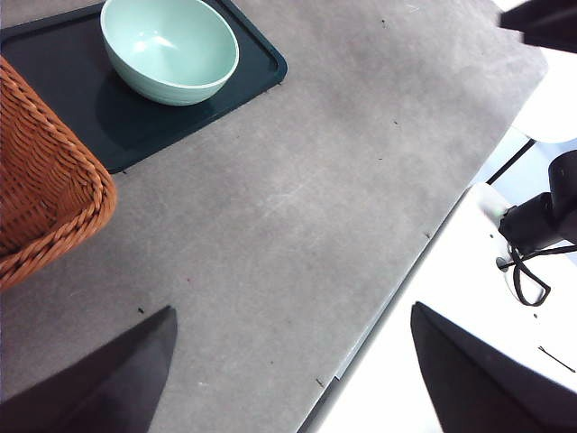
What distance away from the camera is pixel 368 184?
47.3cm

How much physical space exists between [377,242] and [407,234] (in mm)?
46

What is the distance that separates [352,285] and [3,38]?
38.6 cm

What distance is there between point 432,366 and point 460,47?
722 mm

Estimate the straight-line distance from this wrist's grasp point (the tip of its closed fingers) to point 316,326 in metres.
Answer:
0.258

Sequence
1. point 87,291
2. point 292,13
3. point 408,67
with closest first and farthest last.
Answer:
point 87,291
point 292,13
point 408,67

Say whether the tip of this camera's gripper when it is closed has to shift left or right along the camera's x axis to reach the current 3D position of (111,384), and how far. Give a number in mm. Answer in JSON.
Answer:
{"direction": "left", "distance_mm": 40}

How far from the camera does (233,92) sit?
442 millimetres

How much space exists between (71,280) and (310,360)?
7.90 inches

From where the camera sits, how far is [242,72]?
0.461 m

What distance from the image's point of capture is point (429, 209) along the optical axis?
49.8 centimetres

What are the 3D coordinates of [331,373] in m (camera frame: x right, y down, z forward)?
(0.031, 0.137, 0.357)

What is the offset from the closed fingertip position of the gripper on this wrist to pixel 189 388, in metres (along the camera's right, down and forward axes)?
(-0.080, 0.098, 0.184)

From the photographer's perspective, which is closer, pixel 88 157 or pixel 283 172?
pixel 88 157

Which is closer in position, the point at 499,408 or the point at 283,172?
the point at 499,408

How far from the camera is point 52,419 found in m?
0.070

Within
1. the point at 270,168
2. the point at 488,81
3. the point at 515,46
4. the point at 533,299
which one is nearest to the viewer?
the point at 270,168

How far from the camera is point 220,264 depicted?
0.357m

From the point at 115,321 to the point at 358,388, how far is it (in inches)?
8.31

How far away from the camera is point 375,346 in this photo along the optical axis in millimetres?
389

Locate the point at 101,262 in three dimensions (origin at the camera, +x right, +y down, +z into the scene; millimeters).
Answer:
(-150, 36, 318)

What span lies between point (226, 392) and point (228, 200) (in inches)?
6.58

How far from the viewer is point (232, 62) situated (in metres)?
0.391

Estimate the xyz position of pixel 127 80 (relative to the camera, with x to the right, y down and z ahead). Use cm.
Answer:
(-14.7, -12.0, 36.2)

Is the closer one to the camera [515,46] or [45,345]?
[45,345]

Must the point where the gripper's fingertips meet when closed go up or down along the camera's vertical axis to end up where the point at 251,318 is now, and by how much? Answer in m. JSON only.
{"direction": "down", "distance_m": 0.057}

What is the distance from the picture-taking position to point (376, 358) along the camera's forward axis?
1.259ft
